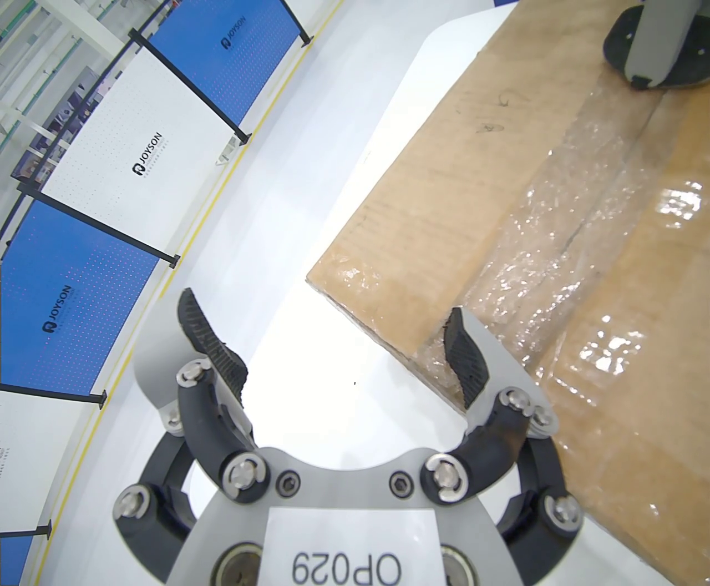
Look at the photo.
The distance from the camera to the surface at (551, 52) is 0.14 m.
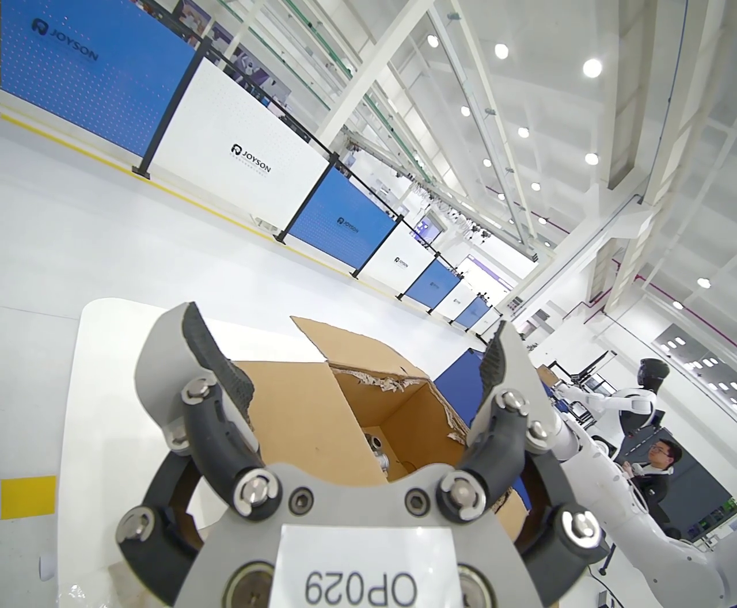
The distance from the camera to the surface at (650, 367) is 1.90 m.
